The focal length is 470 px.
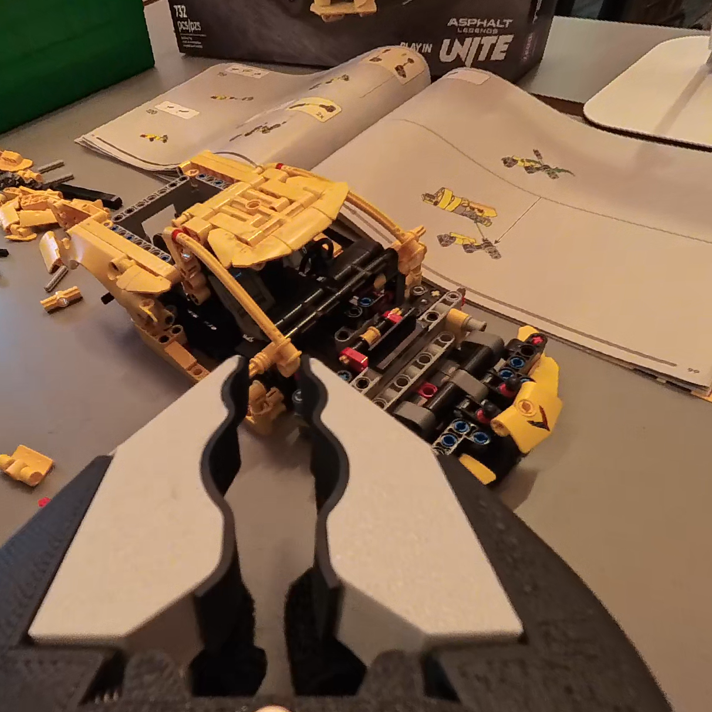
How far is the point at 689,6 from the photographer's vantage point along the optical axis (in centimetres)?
242.1

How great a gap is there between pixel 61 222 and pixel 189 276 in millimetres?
191

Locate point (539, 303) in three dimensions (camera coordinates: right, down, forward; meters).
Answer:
(0.087, -0.023, 0.263)

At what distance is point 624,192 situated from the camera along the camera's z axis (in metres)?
0.33

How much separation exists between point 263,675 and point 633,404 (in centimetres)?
18.4

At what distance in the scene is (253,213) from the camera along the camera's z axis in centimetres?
21.2

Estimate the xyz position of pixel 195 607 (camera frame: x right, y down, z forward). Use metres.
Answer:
(-0.023, 0.036, 0.061)

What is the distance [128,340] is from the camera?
0.26 metres

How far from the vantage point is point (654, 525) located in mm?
183

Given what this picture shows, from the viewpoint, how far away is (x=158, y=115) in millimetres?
457

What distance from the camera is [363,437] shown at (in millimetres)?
100

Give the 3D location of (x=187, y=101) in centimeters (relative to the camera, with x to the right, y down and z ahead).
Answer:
(-17.1, -24.3, 47.2)

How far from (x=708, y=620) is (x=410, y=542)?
142 millimetres

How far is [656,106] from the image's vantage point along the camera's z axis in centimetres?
39.2

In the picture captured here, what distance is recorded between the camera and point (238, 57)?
0.54 metres
